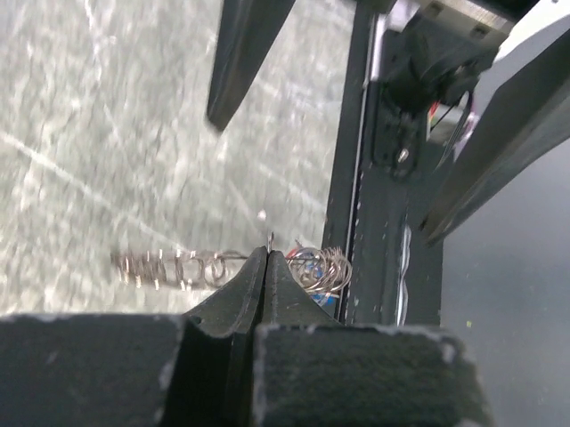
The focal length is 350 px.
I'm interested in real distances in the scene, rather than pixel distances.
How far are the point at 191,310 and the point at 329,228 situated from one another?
33.0 centimetres

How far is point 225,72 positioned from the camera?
0.12 m

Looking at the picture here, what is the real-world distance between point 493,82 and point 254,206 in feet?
1.28

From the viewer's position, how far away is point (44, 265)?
0.34m

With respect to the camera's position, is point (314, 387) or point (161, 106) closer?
point (314, 387)

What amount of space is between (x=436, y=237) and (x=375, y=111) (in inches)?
13.96

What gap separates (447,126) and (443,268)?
185mm

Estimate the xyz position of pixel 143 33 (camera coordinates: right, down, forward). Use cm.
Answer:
(-16.4, -21.3, 40.3)

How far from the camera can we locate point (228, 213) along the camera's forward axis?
1.253 ft

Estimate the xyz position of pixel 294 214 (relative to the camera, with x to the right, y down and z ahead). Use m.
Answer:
(0.012, -0.001, 0.397)

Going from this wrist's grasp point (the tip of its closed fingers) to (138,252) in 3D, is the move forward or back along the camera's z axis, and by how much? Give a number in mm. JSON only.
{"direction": "forward", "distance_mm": 206}

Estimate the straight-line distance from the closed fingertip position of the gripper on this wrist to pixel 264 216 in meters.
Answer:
0.24

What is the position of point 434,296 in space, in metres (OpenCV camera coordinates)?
(0.177, 0.095, 0.408)

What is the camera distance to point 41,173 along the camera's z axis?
0.35m

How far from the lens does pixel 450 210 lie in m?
0.12

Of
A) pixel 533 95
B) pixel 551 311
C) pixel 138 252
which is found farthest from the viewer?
pixel 551 311

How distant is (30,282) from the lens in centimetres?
33.0

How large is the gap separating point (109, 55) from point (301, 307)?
16.44 inches

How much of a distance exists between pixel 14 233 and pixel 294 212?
28.2cm

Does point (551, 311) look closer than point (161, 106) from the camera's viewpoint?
No

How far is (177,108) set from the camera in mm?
393

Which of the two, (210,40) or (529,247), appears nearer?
(210,40)

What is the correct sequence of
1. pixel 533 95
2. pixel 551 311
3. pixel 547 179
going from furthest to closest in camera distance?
1. pixel 547 179
2. pixel 551 311
3. pixel 533 95

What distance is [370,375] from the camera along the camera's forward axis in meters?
0.03

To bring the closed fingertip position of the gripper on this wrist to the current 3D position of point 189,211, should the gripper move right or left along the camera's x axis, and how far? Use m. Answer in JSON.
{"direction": "left", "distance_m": 0.095}

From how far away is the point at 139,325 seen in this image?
0.03 meters

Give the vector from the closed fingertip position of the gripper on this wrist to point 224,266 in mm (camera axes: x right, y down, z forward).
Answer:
(-56, 36, 218)
